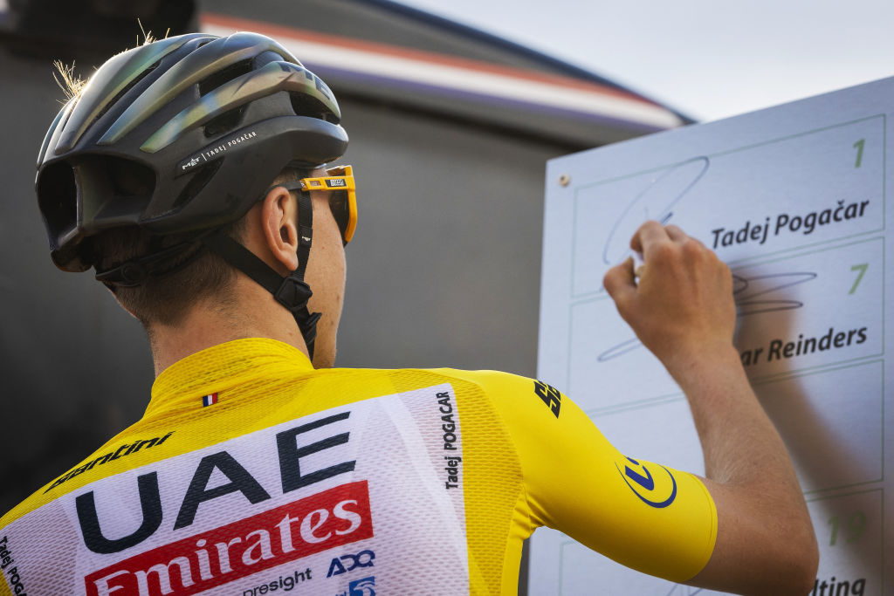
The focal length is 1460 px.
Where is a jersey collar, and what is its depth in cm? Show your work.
Position in the image: (224, 370)
Opposite edges: (153, 392), (299, 350)
Size in pixels = √((299 − 153)² + (392 − 350)²) = 152 px
Real size ≈ 12.1 cm
Distance from the camera = focal length × real size / size in pixels = 1460 × 12.1 / 152 = 116.2 cm
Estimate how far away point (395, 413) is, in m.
1.096
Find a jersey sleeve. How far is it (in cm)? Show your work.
Position in the image: (602, 485)
Opposite edges: (484, 381), (704, 564)
Size in pixels = √((704 − 484)² + (564 − 381)²) = 286 px
Real size ≈ 21.5 cm
Distance from the camera = focal length × real size / size in pixels = 1460 × 21.5 / 286 = 109.8 cm
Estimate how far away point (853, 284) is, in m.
1.389
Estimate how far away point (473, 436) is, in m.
1.083
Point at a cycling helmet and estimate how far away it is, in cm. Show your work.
Position in the image: (185, 153)
Opposite edges: (37, 201), (338, 107)
Size in pixels = √((338 − 37)² + (201 − 107)²) = 315 px
Real size ≈ 26.6 cm
Distance from the camera = focal length × real size / size in pixels = 1460 × 26.6 / 315 = 123.3 cm
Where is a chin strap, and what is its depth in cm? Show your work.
Position in the image: (273, 281)
Opposite edges: (218, 230), (312, 358)
Size in pixels = √((312 − 218)² + (358 − 230)²) = 159 px
Real size ≈ 13.0 cm
Distance from the camera = focal length × real size / size in pixels = 1460 × 13.0 / 159 = 119.4 cm
